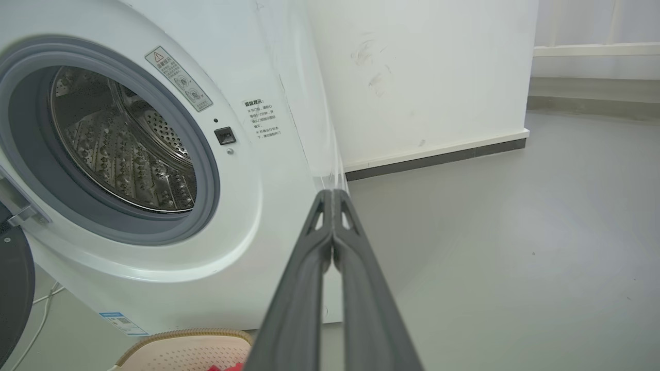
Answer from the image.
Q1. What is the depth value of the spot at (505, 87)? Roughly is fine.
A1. 84 cm

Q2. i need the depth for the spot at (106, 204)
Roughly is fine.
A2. 50 cm

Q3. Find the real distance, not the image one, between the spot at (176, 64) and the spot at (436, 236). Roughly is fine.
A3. 71 cm

